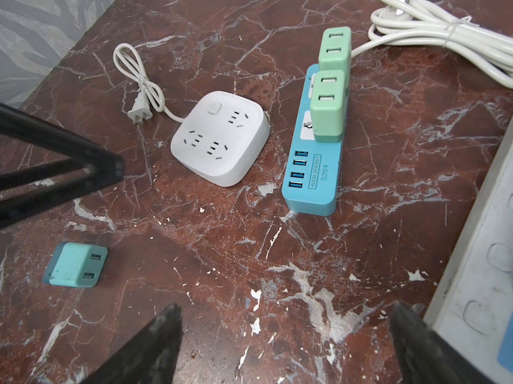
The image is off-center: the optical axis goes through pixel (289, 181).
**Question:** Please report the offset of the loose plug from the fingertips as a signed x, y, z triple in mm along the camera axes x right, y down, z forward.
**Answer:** (-214, 26, 137)

